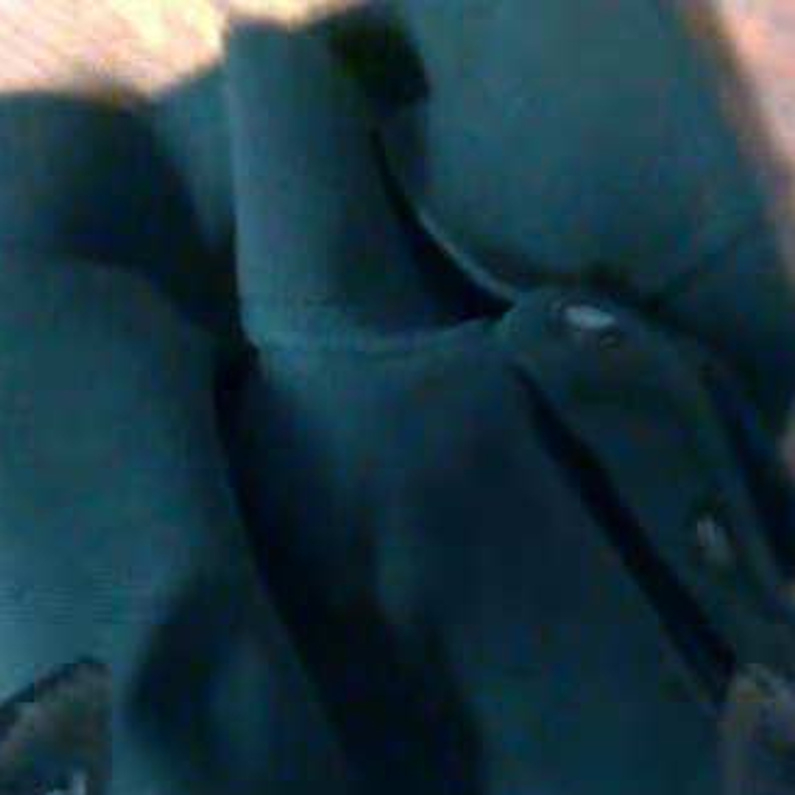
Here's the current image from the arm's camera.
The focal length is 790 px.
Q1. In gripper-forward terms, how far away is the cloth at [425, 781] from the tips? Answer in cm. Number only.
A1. 0.8

